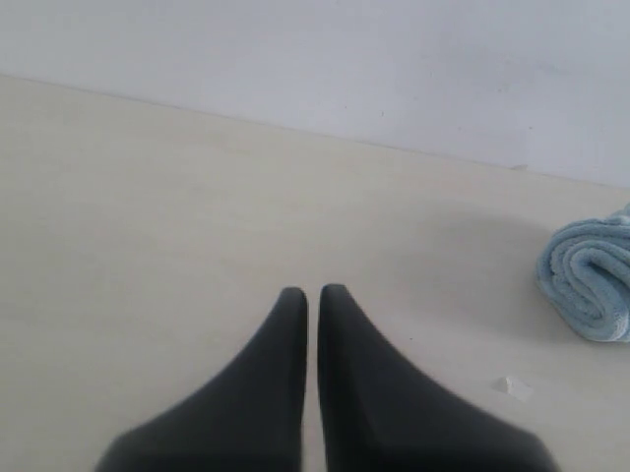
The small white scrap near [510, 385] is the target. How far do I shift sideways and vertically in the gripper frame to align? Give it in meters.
It's 0.140 meters to the right and 0.166 meters down in the gripper's frame.
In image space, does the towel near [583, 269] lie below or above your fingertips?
The towel near [583, 269] appears above the fingertips in the picture.
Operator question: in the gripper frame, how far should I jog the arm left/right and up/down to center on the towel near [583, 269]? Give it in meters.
Aligning the claw with the towel near [583, 269] in the gripper frame takes 0.209 meters to the right and 0.102 meters down.
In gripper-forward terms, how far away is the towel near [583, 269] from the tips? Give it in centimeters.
I'd say 24.1 centimeters.
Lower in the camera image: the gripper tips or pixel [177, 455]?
In the camera image, pixel [177, 455] appears lower than the gripper tips.
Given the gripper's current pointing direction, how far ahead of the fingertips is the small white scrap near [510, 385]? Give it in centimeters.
Approx. 18.4 centimeters.
